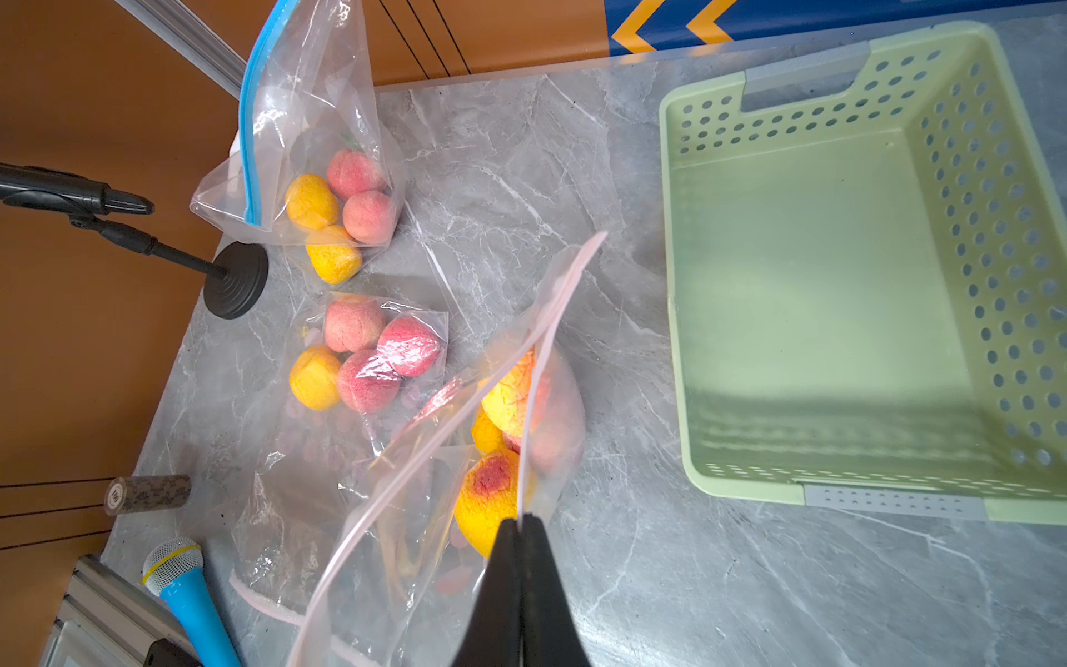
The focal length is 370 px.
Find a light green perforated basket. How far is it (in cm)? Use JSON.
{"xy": [837, 278], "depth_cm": 31.1}
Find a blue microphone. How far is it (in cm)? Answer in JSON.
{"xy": [184, 590], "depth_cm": 41.9}
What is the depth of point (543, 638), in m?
0.06
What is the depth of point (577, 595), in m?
0.32
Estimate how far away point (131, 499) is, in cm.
44.4
